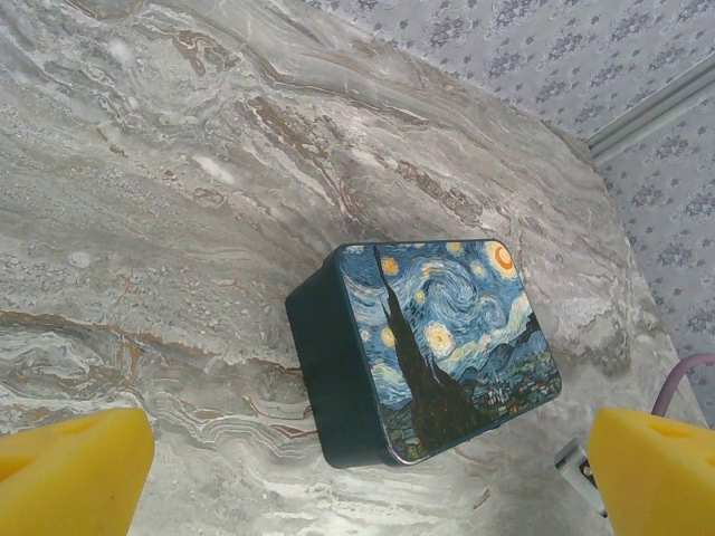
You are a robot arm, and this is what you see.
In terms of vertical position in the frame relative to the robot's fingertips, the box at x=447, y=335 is further up.
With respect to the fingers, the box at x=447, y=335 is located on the right.
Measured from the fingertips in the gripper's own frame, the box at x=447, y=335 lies 5.4 cm to the right, 8.8 cm down and 16.2 cm forward.
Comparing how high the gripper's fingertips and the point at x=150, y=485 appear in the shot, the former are higher.
